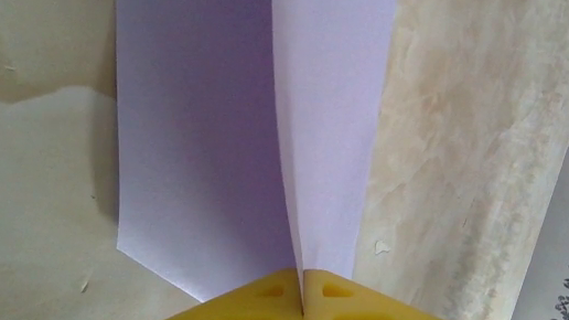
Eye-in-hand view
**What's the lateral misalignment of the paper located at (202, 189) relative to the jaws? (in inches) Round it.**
Something like 1 in to the left.

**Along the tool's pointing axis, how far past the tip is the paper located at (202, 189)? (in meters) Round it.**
That'd be 0.02 m.

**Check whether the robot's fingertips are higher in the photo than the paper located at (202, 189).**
No.

